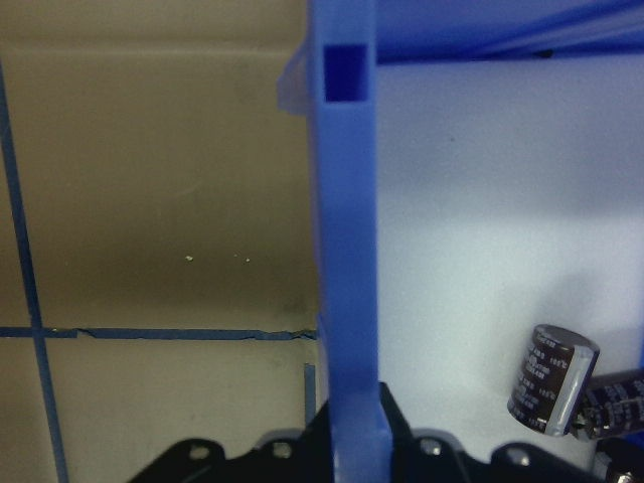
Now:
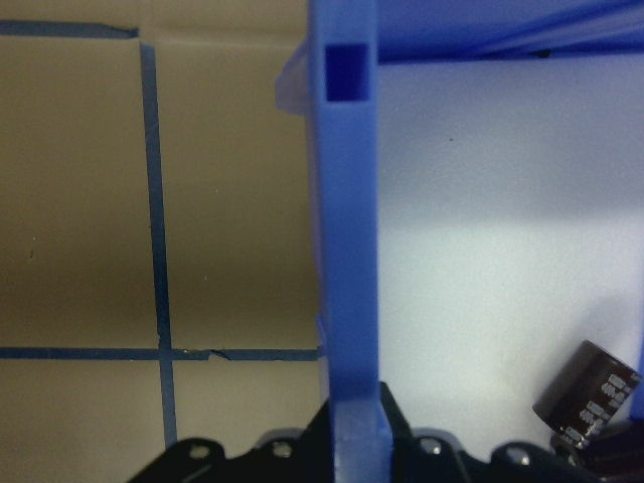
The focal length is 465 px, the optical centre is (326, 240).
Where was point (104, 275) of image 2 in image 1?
out of view
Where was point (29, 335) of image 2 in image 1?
out of view
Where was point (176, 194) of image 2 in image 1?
[33, 183]
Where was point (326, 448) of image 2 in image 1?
on the gripper
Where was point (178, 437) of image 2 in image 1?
[57, 410]
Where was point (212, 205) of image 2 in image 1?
[67, 193]
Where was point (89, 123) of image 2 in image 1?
out of view
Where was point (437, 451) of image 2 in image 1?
on the gripper
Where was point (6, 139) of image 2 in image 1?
out of view
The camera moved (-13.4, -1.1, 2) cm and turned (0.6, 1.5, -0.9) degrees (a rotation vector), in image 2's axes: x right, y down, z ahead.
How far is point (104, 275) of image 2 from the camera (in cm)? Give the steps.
In image 1: out of view, so can't triangulate
Depth ~ 36.1 cm
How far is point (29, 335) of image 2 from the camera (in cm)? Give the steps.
In image 1: out of view, so can't triangulate
Depth ~ 37.0 cm
